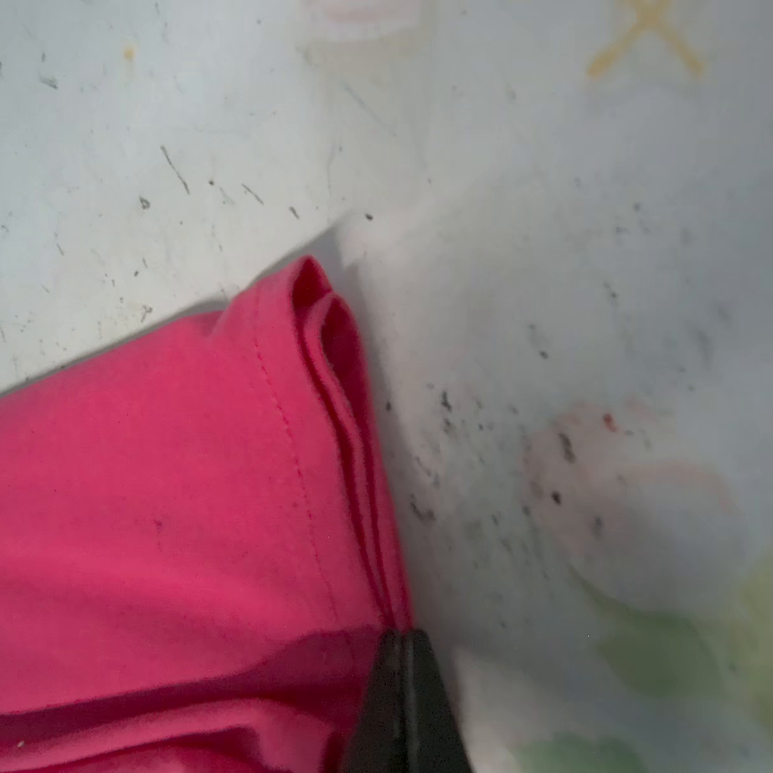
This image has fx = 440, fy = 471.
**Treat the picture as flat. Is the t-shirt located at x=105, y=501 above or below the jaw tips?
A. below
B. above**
B

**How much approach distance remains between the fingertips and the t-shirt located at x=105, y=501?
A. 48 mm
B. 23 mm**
A

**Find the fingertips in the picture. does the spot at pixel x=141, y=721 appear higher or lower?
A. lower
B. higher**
A

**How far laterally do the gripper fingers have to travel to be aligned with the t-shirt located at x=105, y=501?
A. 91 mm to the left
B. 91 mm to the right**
A

